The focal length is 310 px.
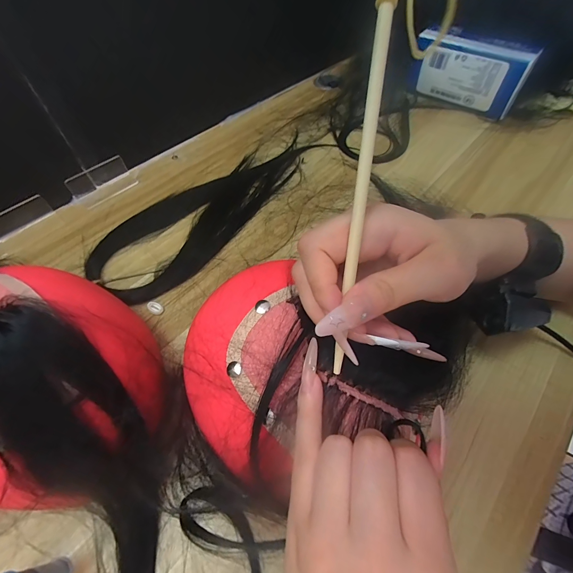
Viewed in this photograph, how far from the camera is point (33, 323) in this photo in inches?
7.37

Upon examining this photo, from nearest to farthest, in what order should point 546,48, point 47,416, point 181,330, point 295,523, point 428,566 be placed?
point 428,566 → point 295,523 → point 47,416 → point 181,330 → point 546,48

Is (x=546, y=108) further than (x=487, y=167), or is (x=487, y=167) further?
(x=546, y=108)

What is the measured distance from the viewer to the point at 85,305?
0.225 m

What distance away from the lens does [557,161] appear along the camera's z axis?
460mm

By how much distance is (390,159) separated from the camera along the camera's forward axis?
48.0 cm

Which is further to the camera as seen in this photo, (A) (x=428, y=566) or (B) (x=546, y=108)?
(B) (x=546, y=108)

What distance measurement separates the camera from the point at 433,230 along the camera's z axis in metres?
0.155

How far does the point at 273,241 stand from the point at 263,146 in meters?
0.191

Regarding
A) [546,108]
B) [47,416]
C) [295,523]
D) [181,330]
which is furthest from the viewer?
[546,108]

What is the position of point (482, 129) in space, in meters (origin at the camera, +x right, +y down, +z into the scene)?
(0.323, -0.258, 0.505)

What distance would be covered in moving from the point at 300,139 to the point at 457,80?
279mm

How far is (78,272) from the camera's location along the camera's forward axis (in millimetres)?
356

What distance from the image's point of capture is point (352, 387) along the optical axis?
0.171 metres

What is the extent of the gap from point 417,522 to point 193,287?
0.285m

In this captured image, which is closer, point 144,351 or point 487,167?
point 144,351

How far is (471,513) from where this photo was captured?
0.757 feet

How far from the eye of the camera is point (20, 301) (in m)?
0.195

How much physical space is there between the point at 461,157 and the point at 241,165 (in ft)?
1.100

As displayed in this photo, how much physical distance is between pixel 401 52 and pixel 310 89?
0.576 ft

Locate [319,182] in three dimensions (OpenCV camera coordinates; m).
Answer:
(0.047, -0.148, 0.438)

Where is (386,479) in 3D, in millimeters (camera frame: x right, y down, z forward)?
(41, 80, 127)

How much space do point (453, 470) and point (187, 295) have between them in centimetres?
29.4
